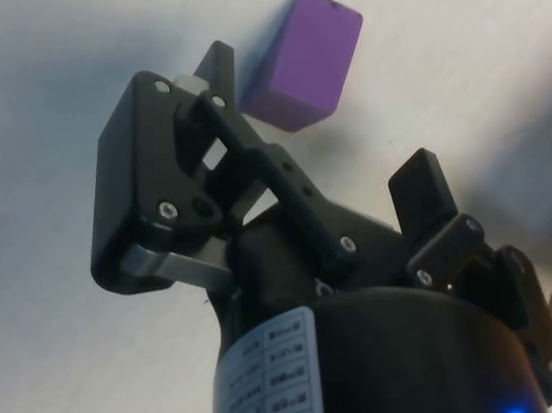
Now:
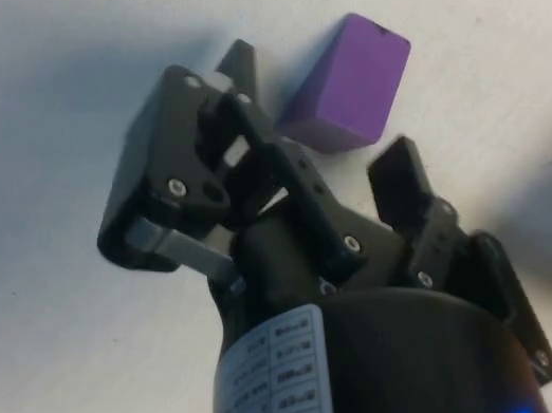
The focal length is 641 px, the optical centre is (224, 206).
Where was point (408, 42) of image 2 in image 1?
[360, 15]
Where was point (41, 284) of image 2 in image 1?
[24, 278]
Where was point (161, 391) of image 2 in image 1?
[150, 385]
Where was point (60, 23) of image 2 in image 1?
[23, 13]
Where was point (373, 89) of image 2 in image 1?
[327, 61]
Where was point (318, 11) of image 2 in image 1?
out of view
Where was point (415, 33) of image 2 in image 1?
[366, 5]
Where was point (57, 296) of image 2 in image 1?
[41, 290]
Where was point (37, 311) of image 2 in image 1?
[22, 306]
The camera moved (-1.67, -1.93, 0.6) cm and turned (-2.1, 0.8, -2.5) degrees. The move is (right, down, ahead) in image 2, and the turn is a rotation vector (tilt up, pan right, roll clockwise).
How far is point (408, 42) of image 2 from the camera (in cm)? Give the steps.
In image 1: (360, 15)
Lens distortion: small
Without the rotation = (360, 15) rotated by (2.1, -0.8, 2.5) degrees = (361, -4)
Shift in x = 361 - 408 = -47 px
Pixels from centre = 361 - 224 = 137 px
Depth = (focal length * move right - pixels from centre * move ahead) / shift = (641 * (-1.67) - 137 * 0.6) / (-47) = (-1070.47 - 82.2) / (-47) = -1152.67 / (-47) = 24.5 cm
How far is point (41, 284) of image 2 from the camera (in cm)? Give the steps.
In image 1: (24, 278)
Lens distortion: small
Without the rotation = (24, 278) rotated by (2.1, -0.8, 2.5) degrees = (12, 246)
Shift in y = 246 - 284 = -38 px
Pixels from centre = 246 - 206 = 40 px
Depth = (focal length * move down - pixels from centre * move ahead) / shift = (641 * (-1.93) - 40 * 0.6) / (-38) = (-1237.13 - 24) / (-38) = -1261.13 / (-38) = 33.2 cm
